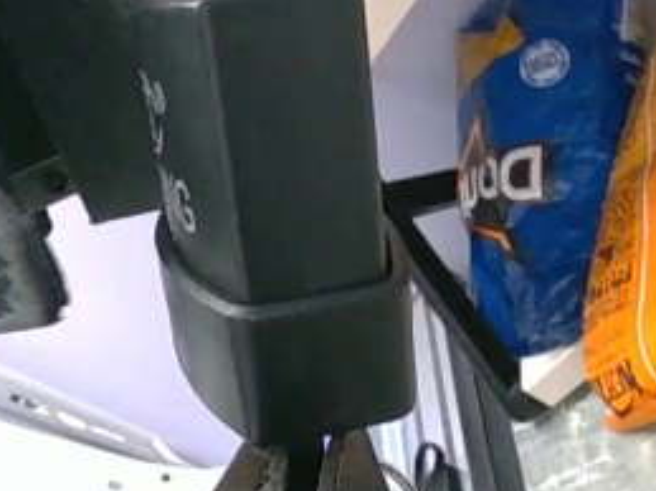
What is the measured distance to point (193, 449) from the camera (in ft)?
3.037

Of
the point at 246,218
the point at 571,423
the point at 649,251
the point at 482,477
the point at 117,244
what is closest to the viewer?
the point at 246,218

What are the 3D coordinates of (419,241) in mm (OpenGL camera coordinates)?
(58, 2, -636)

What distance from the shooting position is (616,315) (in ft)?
1.589

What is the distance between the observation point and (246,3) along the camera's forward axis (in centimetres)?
10.2

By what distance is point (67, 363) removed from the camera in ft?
2.862

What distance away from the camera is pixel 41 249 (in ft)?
0.406

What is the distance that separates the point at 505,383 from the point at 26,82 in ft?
1.406

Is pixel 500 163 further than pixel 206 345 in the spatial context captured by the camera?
Yes

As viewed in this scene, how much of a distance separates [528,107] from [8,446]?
346 mm

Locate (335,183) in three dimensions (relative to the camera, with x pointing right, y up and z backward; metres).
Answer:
(0.001, 0.007, -0.111)

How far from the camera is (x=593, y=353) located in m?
0.503

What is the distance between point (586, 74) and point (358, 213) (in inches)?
19.68

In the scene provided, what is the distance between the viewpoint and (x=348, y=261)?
0.115m

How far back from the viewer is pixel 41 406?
86.6cm

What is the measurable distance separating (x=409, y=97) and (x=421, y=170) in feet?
0.180

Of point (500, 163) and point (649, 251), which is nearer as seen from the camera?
point (649, 251)

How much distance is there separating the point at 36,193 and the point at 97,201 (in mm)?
14

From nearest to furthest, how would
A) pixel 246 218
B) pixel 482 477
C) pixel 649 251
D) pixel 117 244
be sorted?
pixel 246 218 < pixel 649 251 < pixel 482 477 < pixel 117 244

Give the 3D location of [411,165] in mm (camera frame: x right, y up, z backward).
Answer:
(62, 58, -743)

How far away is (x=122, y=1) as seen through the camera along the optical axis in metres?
0.173
